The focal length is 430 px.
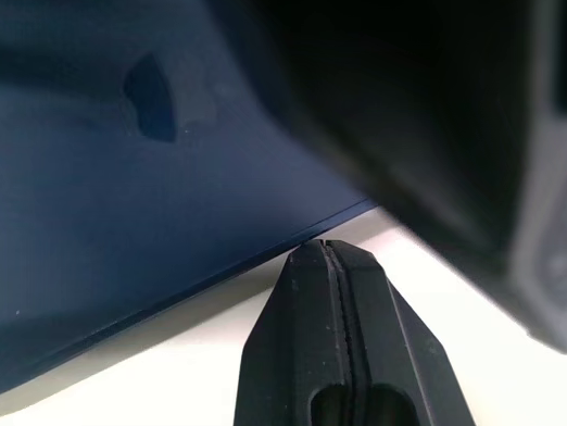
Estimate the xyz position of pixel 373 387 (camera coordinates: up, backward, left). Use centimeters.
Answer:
(-2.3, -5.6, -1.2)

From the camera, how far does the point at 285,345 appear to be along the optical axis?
6.3cm

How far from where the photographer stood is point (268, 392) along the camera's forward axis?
0.057 metres

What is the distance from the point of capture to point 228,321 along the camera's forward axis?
0.312 feet

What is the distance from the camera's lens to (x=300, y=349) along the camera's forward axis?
0.199 ft

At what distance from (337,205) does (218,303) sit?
3.5 cm

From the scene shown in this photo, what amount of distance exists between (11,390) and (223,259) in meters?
0.046

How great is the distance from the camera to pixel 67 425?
3.39 inches

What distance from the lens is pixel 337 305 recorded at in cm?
6.9

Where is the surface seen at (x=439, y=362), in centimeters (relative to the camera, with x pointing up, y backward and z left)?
(-2.2, -6.3, -2.3)

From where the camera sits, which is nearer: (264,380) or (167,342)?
(264,380)

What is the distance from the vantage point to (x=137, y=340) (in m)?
0.088

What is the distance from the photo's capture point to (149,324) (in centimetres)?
8.8

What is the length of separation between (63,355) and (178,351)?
2.4 centimetres

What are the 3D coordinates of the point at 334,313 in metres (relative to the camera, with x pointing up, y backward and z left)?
(-0.016, -0.067, -0.008)

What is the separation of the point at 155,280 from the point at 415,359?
0.169 ft

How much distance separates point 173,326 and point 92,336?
1.6cm

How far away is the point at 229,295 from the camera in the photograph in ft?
0.316
